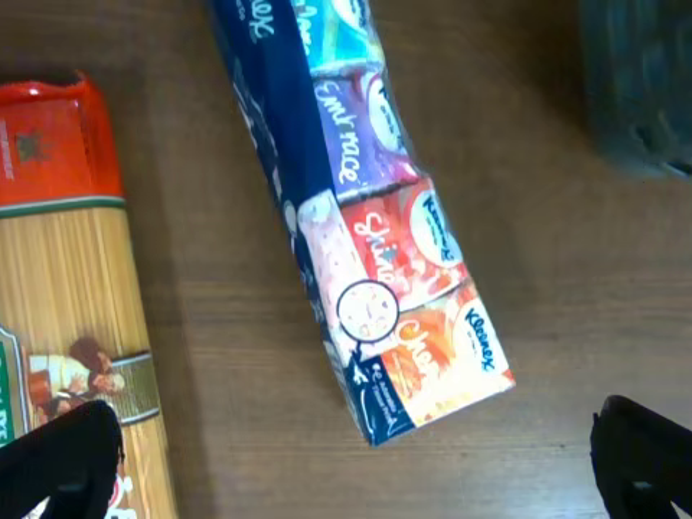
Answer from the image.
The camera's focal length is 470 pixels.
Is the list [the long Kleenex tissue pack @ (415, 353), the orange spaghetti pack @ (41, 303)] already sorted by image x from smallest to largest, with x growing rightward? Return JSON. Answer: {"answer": "no"}
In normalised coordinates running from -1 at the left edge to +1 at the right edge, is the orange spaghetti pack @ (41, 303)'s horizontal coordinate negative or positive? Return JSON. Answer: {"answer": "negative"}
